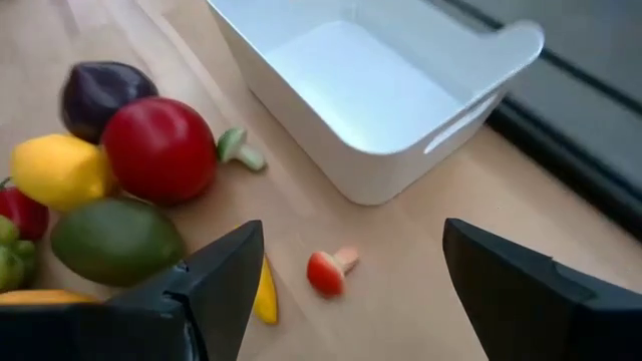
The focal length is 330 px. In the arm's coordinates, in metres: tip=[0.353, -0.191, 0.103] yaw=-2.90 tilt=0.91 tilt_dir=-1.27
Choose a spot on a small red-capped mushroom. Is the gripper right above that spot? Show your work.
Small red-capped mushroom: at (328, 267)
Where the gripper would land: (350, 302)
Gap right in the picture ≈ -0.011 m
Gap up in the picture ≈ 0.016 m
Picture right, in the arm's axes = (cos(yaw), sin(yaw)) = (cos(-2.90), sin(-2.90)) = (-0.971, -0.239)
Picture up, in the arm's axes = (-sin(yaw), cos(yaw)) = (0.239, -0.971)
Move = gap right · picture right + gap up · picture up = -0.011 · (-0.971, -0.239) + 0.016 · (0.239, -0.971) = (0.015, -0.013) m
Goal = tip + move = (0.353, -0.191) + (0.015, -0.013) = (0.368, -0.204) m
Distance to move = √(0.015² + (-0.013)²) = 0.01985 m
Lined up (within 0.02 m)? 0.01985 < 0.02, so yes
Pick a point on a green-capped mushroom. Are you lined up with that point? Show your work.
Green-capped mushroom: at (233, 148)
Where the gripper would land: (350, 302)
Gap right in the picture ≈ -0.078 m
Gap up in the picture ≈ 0.098 m
Picture right, in the arm's axes = (cos(yaw), sin(yaw)) = (cos(-2.90), sin(-2.90)) = (-0.971, -0.239)
Picture up, in the arm's axes = (-sin(yaw), cos(yaw)) = (0.239, -0.971)
Move = gap right · picture right + gap up · picture up = -0.078 · (-0.971, -0.239) + 0.098 · (0.239, -0.971) = (0.099, -0.077) m
Goal = tip + move = (0.353, -0.191) + (0.099, -0.077) = (0.452, -0.268) m
Distance to move = √(0.099² + (-0.077)²) = 0.125 m
Lined up (within 0.02 m)? 0.125 ≥ 0.02, so no
